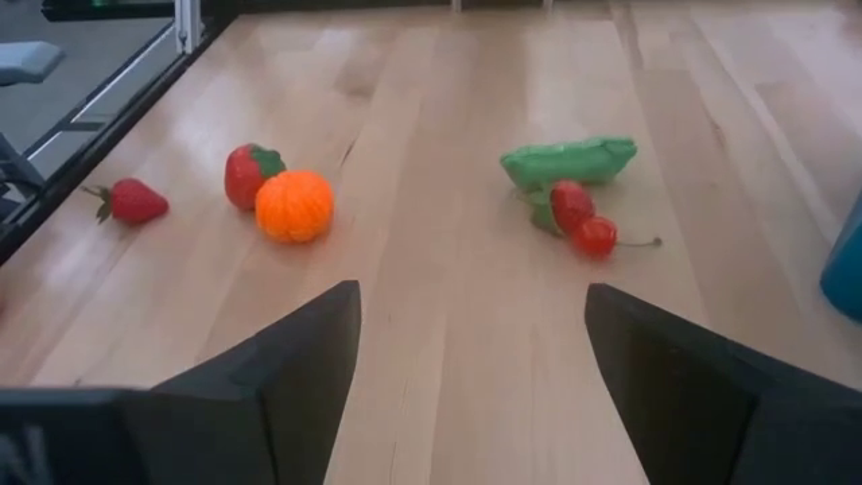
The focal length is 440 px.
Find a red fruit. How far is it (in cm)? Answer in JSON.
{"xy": [256, 163], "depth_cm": 30.8}
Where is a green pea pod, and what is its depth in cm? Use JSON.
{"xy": [587, 162], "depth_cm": 29.7}
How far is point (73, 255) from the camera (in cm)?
31.9
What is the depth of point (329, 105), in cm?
42.2
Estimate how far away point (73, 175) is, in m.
0.38
